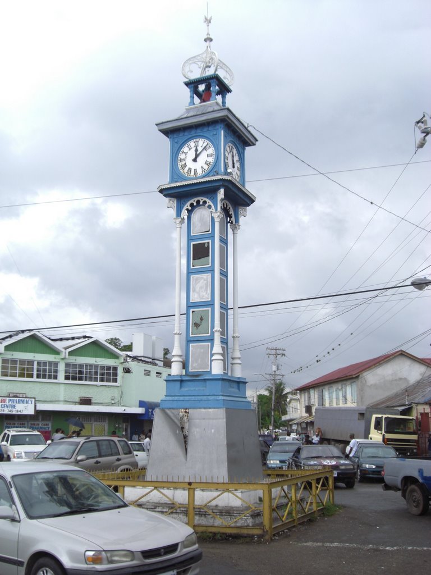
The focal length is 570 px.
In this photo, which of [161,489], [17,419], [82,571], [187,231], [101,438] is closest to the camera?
[82,571]

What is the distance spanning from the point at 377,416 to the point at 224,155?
66.2ft

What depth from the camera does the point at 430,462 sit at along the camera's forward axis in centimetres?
1264

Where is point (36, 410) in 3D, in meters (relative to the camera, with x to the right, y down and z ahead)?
(-10.90, 7.48, 34.84)

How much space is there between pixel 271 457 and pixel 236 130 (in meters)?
14.1

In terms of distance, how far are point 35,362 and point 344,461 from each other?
76.2 feet

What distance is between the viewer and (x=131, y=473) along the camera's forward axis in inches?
512

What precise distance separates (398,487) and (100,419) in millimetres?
28250

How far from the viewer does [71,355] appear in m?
38.5

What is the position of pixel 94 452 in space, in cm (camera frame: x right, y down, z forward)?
(-345, 469, 1623)

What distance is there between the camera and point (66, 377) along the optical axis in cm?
3784

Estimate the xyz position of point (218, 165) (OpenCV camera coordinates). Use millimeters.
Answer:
(75, -2970, 13906)

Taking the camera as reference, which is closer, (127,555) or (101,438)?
(127,555)

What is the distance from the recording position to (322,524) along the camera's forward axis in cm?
1160

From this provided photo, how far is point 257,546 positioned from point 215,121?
9677 millimetres

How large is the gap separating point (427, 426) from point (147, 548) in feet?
85.1

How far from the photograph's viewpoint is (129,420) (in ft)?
134

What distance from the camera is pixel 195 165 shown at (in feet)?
46.9

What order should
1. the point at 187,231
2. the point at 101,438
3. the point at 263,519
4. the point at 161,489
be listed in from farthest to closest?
1. the point at 101,438
2. the point at 187,231
3. the point at 161,489
4. the point at 263,519

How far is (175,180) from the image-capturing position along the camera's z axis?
47.2ft

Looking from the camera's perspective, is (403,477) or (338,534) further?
(403,477)

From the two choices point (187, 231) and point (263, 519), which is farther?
point (187, 231)

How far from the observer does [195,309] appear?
44.5ft
